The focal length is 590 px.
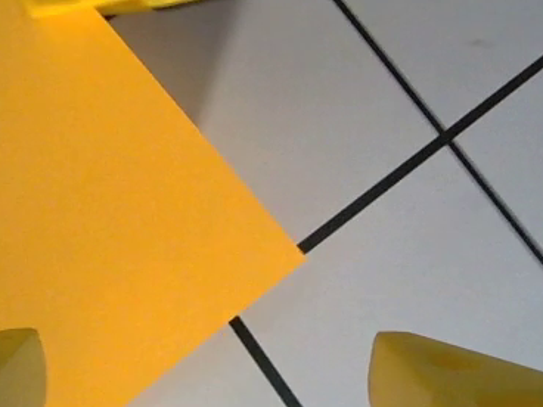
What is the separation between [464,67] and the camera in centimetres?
22.4

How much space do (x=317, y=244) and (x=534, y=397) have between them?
0.115 m

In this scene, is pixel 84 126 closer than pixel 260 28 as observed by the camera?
Yes

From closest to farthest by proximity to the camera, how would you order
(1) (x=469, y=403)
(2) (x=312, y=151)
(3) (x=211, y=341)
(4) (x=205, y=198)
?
1. (1) (x=469, y=403)
2. (4) (x=205, y=198)
3. (3) (x=211, y=341)
4. (2) (x=312, y=151)

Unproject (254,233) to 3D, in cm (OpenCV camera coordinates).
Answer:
(-0.5, 0.7, 14.9)

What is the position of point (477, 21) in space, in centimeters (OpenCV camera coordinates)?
(7.9, -7.1, 23.1)

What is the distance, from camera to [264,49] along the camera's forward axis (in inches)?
7.92

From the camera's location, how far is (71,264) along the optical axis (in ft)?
0.495

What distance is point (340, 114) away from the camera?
0.671ft

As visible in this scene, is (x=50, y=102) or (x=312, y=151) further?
(x=312, y=151)

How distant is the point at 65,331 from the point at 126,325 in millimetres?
16

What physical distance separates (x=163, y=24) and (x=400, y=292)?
0.388 feet

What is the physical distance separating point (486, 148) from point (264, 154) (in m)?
0.083

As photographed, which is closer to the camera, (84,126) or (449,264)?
(84,126)

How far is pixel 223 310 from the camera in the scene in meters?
0.150

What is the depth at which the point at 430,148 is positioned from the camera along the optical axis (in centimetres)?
21.2

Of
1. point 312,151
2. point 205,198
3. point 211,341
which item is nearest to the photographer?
point 205,198

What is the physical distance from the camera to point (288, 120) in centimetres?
19.8

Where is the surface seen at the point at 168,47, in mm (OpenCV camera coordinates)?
(-34, -52, 191)

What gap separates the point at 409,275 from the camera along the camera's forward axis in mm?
199

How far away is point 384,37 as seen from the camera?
21.6 cm

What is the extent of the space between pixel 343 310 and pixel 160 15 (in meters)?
0.114
